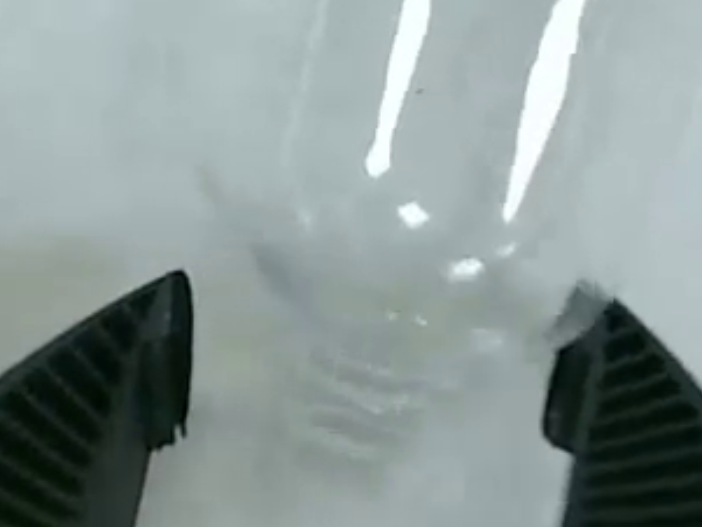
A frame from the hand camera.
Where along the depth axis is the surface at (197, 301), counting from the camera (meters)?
The estimated depth of the surface at (197, 301) from the camera is 0.133 metres.

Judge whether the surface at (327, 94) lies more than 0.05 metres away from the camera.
Yes

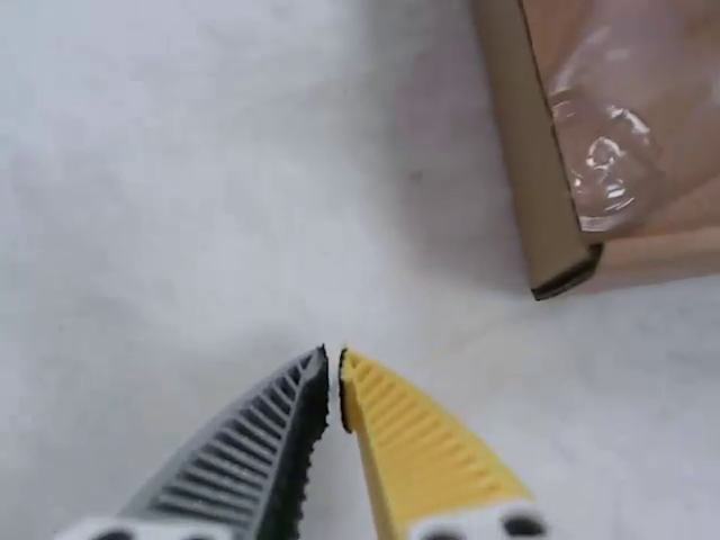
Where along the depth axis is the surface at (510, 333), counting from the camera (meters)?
The estimated depth of the surface at (510, 333) from the camera is 0.150 metres.

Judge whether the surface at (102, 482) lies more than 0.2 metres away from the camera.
No

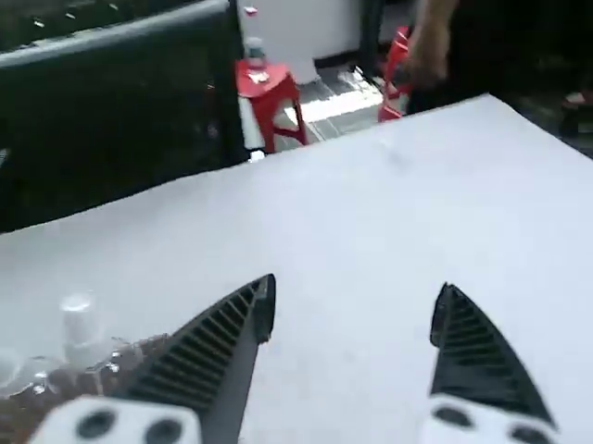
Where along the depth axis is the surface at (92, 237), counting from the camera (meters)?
The estimated depth of the surface at (92, 237) from the camera is 0.438 metres.

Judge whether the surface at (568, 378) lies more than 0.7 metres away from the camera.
No

